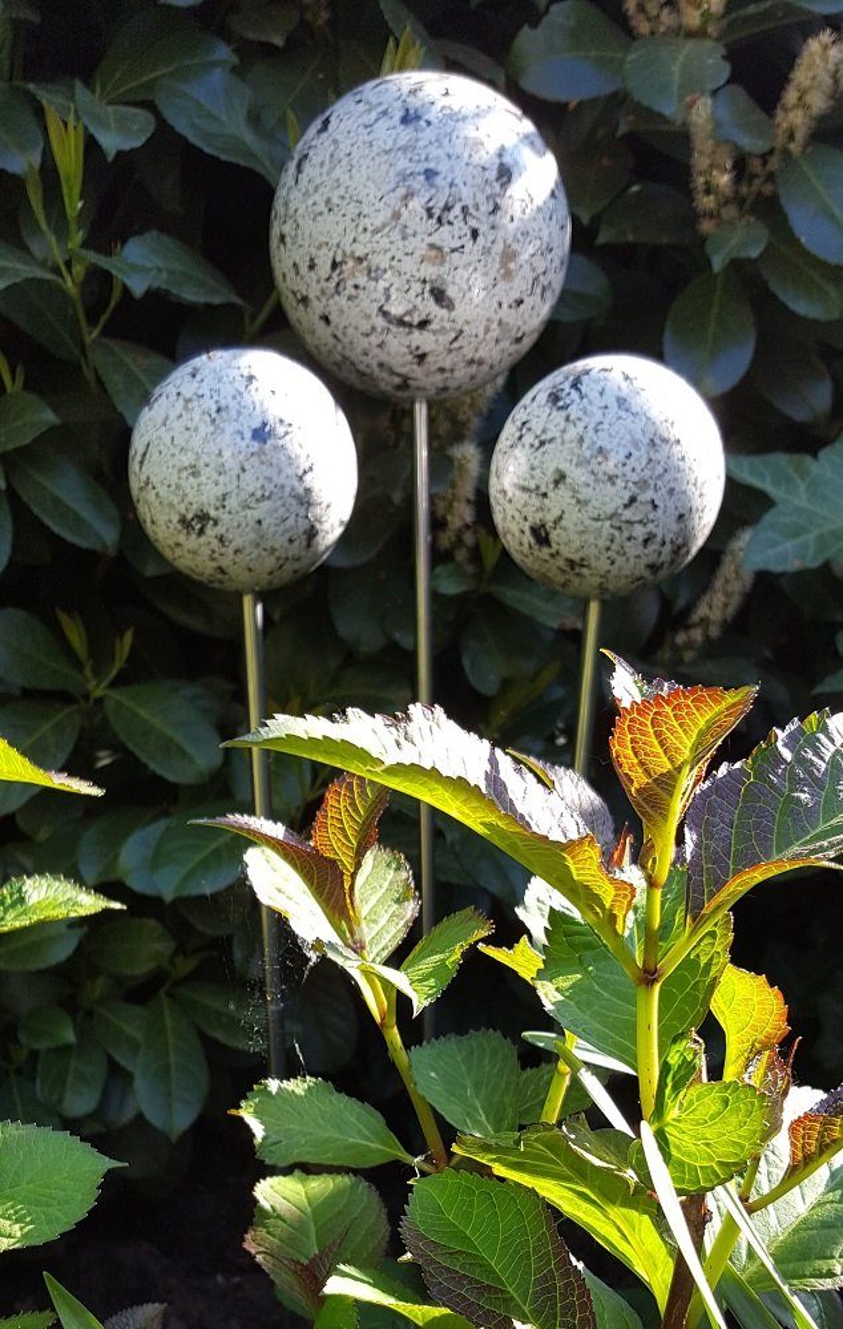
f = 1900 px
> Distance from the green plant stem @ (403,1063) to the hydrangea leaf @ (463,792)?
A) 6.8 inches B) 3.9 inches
A
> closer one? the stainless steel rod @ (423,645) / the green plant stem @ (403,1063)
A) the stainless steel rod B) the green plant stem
B
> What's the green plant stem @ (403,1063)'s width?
0.2 inches
